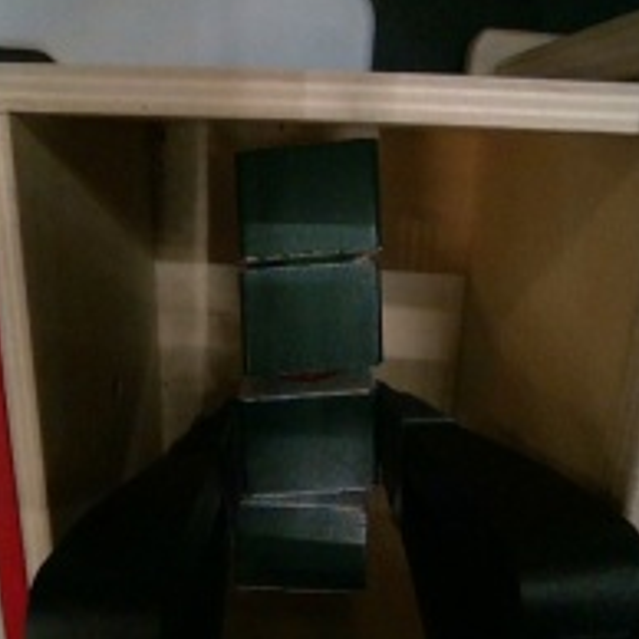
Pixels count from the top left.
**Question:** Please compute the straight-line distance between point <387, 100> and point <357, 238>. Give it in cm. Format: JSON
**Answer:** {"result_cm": 4.5}

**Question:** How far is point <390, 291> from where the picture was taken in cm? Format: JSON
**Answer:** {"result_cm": 17.3}

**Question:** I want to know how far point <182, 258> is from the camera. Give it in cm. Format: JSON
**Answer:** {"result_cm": 17.0}

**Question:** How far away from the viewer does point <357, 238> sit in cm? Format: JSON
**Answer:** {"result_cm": 12.5}

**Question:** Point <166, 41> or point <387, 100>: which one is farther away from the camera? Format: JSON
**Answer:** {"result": "point <166, 41>"}

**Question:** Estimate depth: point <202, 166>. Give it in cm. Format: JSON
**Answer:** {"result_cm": 16.7}

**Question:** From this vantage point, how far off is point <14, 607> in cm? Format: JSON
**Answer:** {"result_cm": 9.1}

